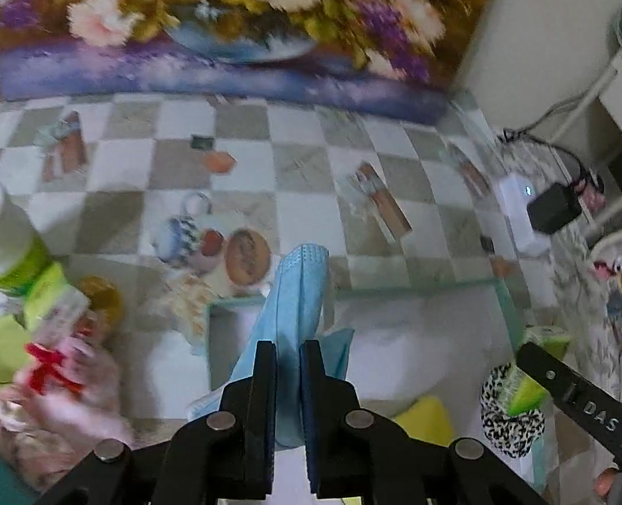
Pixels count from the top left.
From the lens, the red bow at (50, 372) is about 17.0 cm away.
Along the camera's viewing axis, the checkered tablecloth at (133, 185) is 30.0 cm out.
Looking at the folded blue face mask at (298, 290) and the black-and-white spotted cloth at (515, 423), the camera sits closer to the folded blue face mask.
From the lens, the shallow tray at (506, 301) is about 32.9 cm away.
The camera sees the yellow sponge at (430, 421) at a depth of 24.3 cm.
